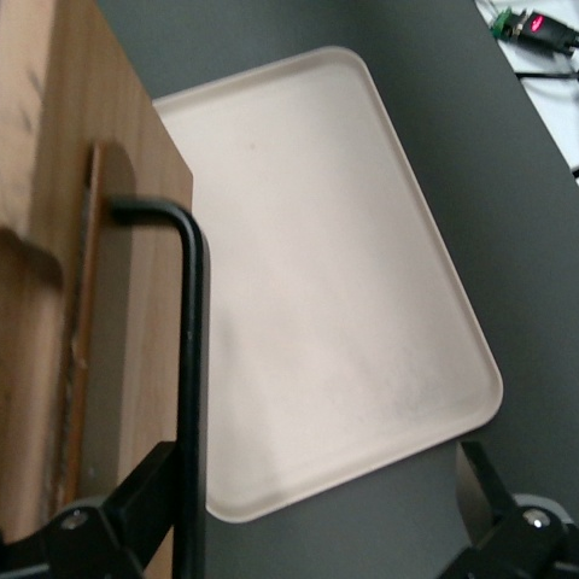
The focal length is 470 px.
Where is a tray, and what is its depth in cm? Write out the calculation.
Location: (339, 278)
Edges: (208, 85), (366, 472)
Span in pixels = sqrt((366 - 208)**2 + (472 - 85)**2) = 418 px
Physical span ~ 38.6 cm
Depth = focal length * physical span / span in pixels = 470 * 38.6 / 418 = 43.4 cm
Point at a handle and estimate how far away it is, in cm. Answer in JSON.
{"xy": [188, 362], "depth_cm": 14.1}
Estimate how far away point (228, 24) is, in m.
0.467
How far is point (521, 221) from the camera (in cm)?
43.1
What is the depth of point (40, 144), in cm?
12.8
